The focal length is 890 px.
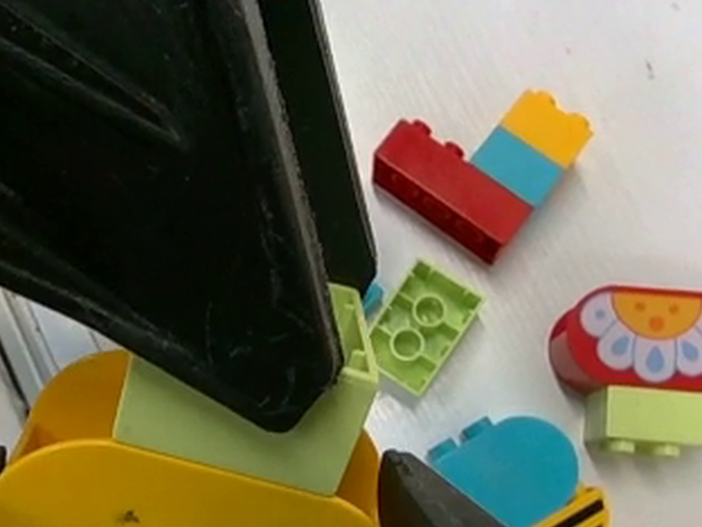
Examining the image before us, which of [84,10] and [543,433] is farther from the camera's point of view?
[543,433]

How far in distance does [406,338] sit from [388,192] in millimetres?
69

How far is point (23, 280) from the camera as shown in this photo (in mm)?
96

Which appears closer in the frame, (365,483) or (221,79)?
(221,79)

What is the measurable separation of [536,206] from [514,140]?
0.03 metres

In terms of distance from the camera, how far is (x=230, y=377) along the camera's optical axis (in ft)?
0.34

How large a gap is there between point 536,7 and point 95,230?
13.65 inches

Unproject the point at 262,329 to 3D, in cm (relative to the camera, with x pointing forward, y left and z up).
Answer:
(10.2, 1.0, -0.8)

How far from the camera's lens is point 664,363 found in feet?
1.12

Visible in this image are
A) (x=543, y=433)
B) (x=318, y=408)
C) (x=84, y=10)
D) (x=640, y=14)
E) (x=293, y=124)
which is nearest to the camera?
(x=84, y=10)

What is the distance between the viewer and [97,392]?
0.415ft

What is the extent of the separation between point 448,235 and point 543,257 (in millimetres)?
40

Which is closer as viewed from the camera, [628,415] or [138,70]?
[138,70]

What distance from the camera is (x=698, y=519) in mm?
356

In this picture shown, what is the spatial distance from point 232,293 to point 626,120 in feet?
1.08

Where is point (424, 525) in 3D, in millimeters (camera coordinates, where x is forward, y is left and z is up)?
(115, -9, -34)

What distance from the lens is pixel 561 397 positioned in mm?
367

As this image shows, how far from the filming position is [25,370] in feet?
1.22

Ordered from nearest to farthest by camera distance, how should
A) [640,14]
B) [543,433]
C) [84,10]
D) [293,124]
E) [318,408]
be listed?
[84,10]
[318,408]
[293,124]
[543,433]
[640,14]

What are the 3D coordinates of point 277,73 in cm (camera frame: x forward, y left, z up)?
(13.2, 1.1, 2.7)

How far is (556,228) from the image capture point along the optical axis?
1.263ft

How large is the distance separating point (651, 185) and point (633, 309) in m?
0.07

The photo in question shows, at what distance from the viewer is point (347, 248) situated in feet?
0.46
